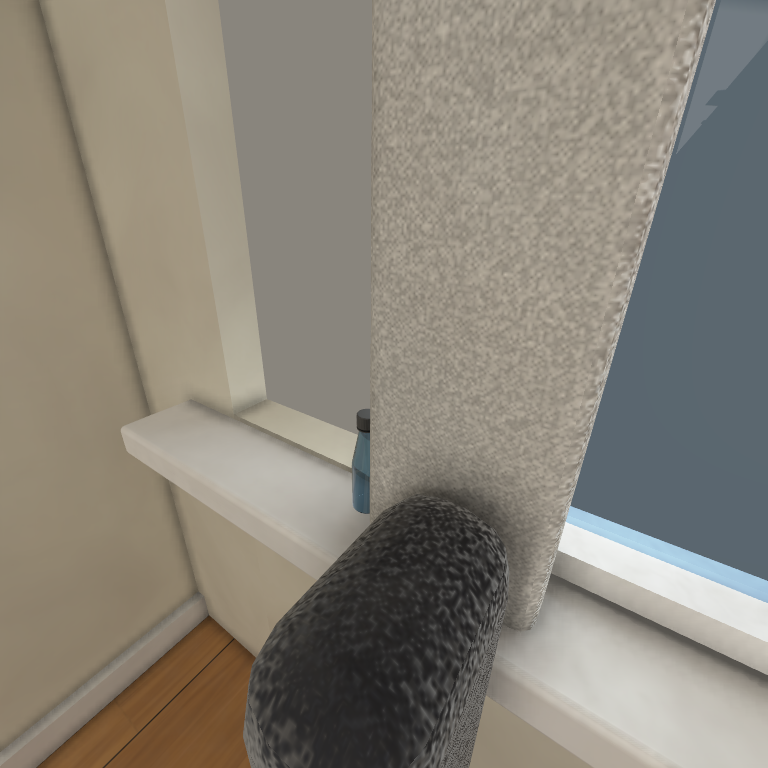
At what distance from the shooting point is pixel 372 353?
14.19 inches

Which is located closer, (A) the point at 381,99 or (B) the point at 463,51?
(B) the point at 463,51

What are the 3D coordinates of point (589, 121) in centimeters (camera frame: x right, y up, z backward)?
(11.4, 14.5, -21.3)

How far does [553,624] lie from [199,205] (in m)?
0.704

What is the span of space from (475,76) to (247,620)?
126.2 centimetres

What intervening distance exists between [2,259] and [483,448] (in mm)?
864

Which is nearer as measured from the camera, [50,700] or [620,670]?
[620,670]

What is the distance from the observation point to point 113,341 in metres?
0.843

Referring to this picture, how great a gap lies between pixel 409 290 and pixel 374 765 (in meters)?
0.287

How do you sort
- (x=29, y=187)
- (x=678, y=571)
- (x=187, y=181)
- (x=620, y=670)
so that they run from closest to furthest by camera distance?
(x=620, y=670)
(x=678, y=571)
(x=187, y=181)
(x=29, y=187)

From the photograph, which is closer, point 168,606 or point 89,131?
point 89,131

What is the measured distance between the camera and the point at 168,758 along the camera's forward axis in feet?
3.031

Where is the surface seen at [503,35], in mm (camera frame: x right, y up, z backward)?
(69, 201, -221)

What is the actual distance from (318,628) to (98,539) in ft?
3.237

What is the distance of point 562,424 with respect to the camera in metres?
0.280

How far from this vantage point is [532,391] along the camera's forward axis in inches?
11.17

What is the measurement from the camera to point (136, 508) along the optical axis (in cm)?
98.3

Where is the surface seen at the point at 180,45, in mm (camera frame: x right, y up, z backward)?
(-268, 446, -506)

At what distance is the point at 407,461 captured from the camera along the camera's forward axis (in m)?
0.379

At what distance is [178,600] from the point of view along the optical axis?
3.828ft

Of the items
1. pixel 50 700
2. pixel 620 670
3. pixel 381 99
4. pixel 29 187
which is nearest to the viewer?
pixel 381 99

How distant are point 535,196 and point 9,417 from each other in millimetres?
958

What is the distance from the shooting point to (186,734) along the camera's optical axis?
0.966 m
